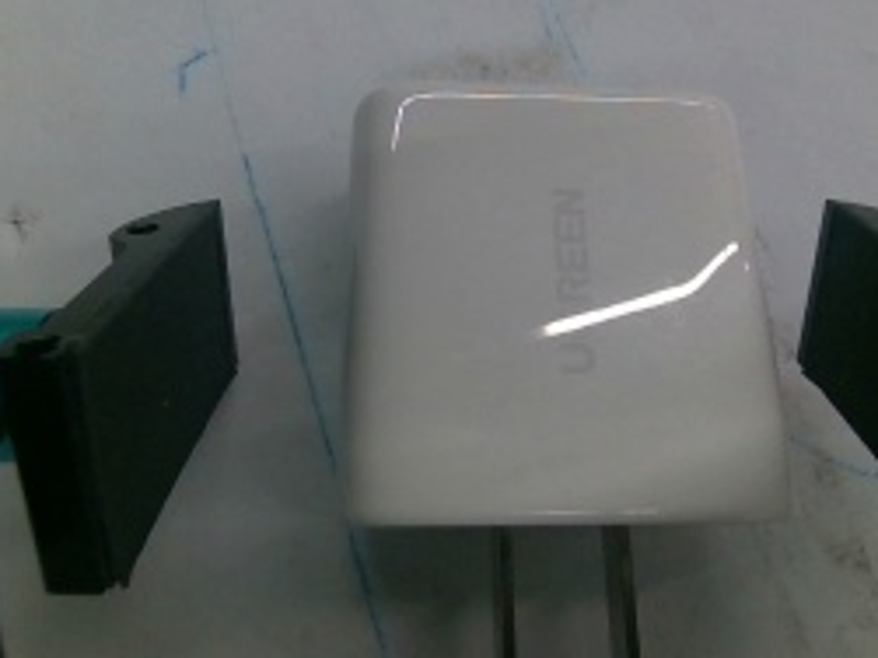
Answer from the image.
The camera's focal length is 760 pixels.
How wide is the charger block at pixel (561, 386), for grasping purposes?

4.3 cm

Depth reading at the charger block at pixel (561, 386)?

7.5 cm

